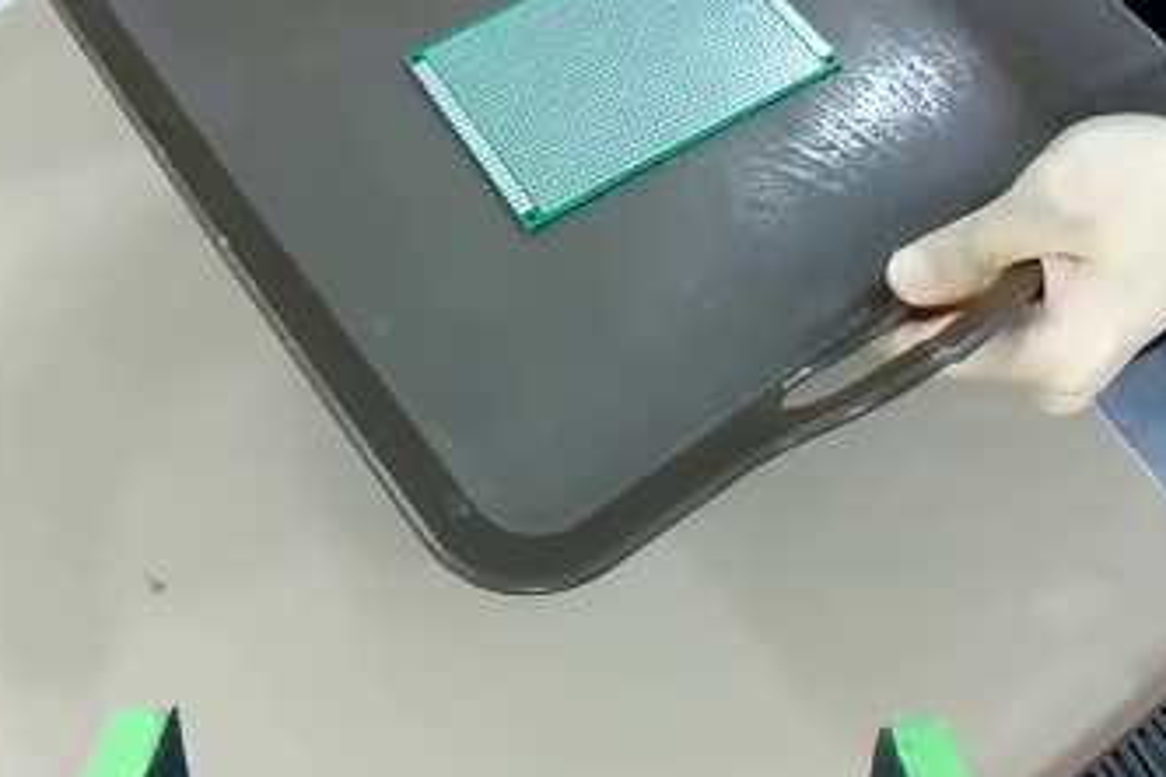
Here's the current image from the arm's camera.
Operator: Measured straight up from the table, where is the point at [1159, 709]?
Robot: about 0.019 m
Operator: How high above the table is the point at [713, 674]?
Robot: about 0.000 m
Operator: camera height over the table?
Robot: about 0.534 m
